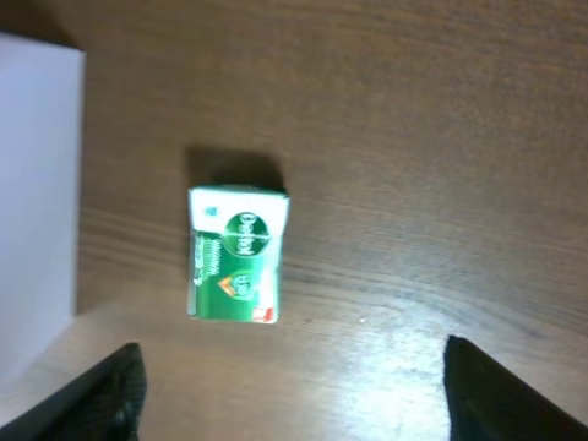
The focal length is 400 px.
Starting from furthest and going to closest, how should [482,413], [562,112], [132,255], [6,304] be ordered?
1. [132,255]
2. [562,112]
3. [6,304]
4. [482,413]

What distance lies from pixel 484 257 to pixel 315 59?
0.168 meters

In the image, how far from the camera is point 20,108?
0.188 m

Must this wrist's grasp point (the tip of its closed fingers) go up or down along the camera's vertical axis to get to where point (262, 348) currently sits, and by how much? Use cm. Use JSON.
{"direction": "down", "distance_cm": 6.0}

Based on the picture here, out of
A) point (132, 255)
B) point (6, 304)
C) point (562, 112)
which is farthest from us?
point (132, 255)

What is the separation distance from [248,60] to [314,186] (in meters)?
0.085

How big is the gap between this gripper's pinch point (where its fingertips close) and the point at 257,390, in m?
0.233

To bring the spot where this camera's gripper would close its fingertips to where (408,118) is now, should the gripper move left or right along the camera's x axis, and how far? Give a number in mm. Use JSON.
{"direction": "right", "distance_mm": 72}

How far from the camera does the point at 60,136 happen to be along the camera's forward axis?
0.228 meters

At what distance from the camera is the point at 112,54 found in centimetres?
23.1

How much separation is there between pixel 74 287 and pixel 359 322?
8.20 inches

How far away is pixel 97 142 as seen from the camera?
0.816 feet

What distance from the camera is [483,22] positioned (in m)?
0.222

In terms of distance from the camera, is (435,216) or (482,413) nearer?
(482,413)

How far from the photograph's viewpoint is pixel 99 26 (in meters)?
0.227

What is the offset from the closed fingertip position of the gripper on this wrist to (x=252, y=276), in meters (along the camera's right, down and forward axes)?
(-0.022, 0.000, 0.149)

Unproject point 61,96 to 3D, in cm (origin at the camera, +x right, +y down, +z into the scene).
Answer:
(-13.2, -7.1, 21.9)

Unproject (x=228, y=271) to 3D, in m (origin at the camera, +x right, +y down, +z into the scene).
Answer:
(-0.040, 0.031, 0.243)

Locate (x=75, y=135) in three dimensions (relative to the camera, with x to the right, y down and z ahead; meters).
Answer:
(-0.137, -0.053, 0.243)

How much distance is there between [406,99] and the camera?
0.236 meters

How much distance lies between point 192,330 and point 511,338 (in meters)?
0.228

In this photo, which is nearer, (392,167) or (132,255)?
(392,167)

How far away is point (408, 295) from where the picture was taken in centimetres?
27.6

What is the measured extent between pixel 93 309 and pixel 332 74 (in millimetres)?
235

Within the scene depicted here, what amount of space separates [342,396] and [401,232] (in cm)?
13.8

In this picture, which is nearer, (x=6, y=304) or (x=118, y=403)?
(x=118, y=403)

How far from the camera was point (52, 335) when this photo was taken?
26.5cm
